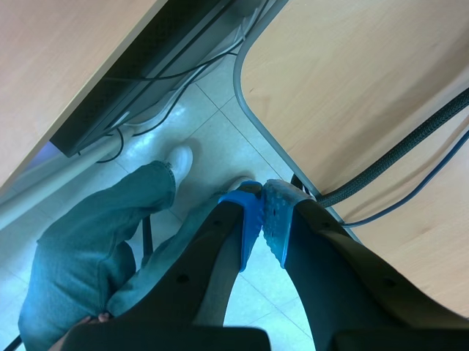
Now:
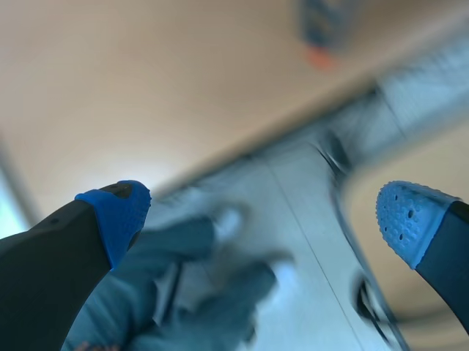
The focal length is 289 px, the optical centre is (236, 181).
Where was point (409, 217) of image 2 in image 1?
on the gripper
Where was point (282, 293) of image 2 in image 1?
hidden
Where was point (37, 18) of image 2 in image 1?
out of view
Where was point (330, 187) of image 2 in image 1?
hidden
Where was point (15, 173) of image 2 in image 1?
out of view
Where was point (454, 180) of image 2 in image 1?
[339, 13]
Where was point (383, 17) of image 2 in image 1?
out of view
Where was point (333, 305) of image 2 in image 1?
hidden
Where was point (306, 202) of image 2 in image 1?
hidden
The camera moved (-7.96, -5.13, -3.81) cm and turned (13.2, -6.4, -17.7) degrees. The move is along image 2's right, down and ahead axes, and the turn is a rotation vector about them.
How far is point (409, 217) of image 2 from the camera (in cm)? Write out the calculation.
Same point in image 1: it moves with the camera, so can't triangulate
Estimated depth: about 9.7 cm
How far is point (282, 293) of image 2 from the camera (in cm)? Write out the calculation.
Same point in image 1: hidden, so can't triangulate
Estimated depth: about 110.2 cm
